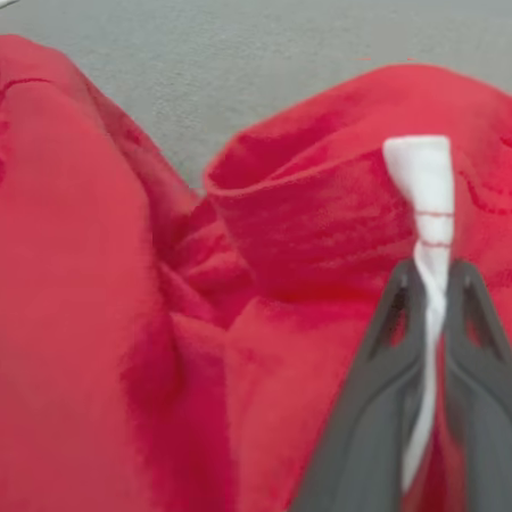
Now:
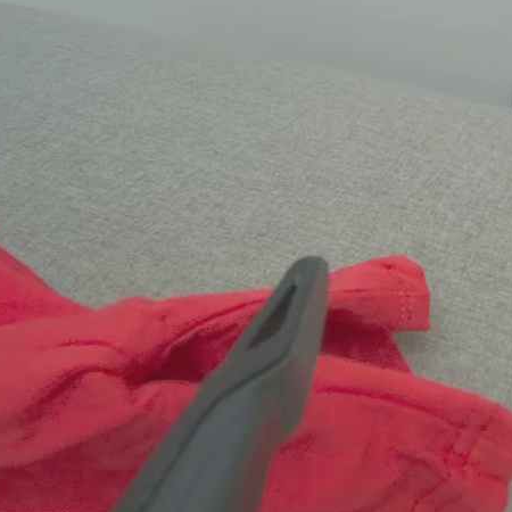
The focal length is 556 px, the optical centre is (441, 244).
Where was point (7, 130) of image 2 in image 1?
[147, 88]
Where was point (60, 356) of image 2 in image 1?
moved
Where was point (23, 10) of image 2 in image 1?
out of view
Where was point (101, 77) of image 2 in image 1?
[225, 33]
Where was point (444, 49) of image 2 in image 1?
out of view
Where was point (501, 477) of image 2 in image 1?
moved
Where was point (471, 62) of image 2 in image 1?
out of view
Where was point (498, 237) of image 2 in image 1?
out of view
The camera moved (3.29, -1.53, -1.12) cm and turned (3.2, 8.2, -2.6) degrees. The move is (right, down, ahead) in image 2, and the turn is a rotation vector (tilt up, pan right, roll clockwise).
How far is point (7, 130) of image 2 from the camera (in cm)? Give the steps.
Match in image 1: (147, 88)
Lens distortion: too large to triangulate
Depth ≈ 27.6 cm
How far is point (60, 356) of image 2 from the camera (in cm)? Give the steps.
Match in image 1: it moved, so can't triangulate
Depth ≈ 9.4 cm
